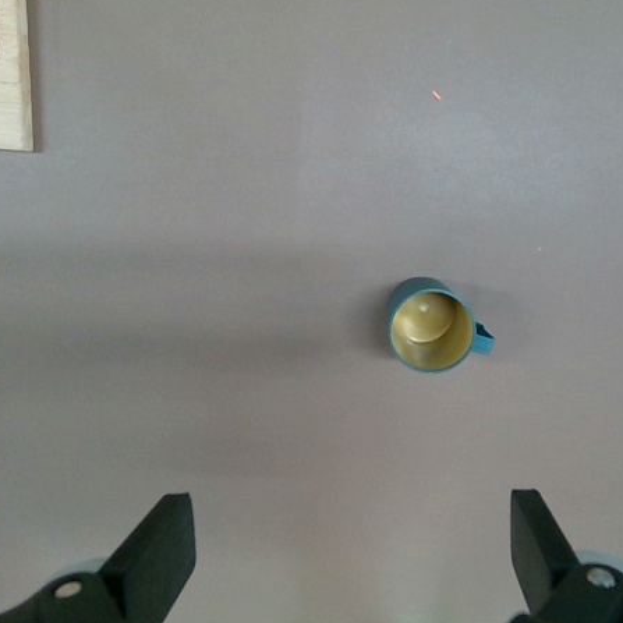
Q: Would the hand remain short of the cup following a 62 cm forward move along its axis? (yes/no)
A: No.
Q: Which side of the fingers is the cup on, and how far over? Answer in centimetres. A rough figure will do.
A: Right: 7 cm.
